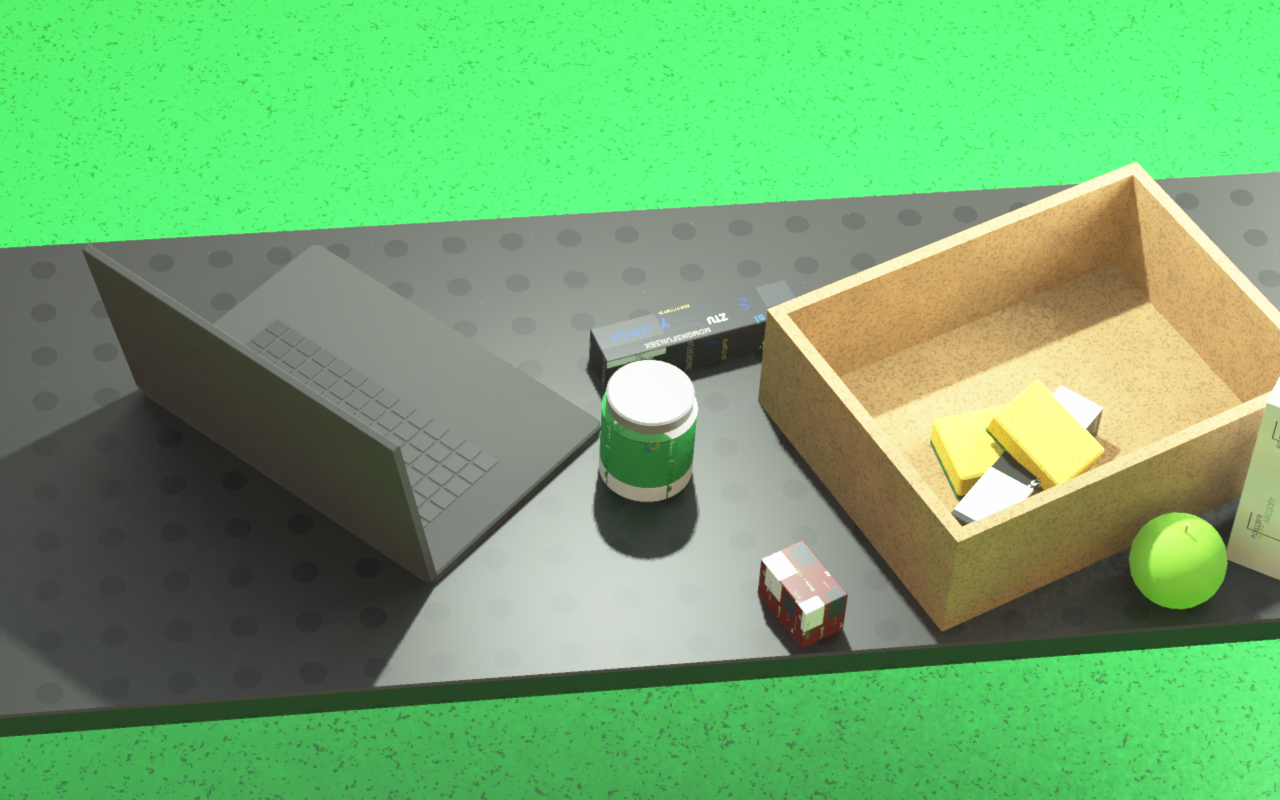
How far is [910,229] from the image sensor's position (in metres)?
3.199

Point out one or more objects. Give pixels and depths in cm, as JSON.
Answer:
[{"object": "sponge", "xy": [1044, 436], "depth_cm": 293.3}, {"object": "box", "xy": [802, 593], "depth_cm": 283.5}]

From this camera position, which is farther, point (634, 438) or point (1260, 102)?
point (1260, 102)

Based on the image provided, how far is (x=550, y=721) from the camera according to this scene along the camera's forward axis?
354.4cm

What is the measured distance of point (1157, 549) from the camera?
112.49 inches

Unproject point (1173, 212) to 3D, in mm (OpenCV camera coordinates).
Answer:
(484, -170, 3058)

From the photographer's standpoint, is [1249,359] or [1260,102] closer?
[1249,359]

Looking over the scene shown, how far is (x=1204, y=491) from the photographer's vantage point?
116.12 inches

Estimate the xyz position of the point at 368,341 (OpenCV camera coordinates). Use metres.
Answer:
(-0.246, -0.053, 3.054)

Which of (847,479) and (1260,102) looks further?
(1260,102)

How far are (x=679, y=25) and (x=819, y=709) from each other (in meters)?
1.086

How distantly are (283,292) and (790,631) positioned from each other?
23.17 inches

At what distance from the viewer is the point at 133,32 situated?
4.232 meters

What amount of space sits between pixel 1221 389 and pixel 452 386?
701 mm

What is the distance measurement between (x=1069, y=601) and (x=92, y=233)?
153.8 cm

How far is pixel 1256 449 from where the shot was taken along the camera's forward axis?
2.833 meters

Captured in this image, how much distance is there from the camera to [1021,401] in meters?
2.942

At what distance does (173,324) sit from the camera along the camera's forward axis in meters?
2.818
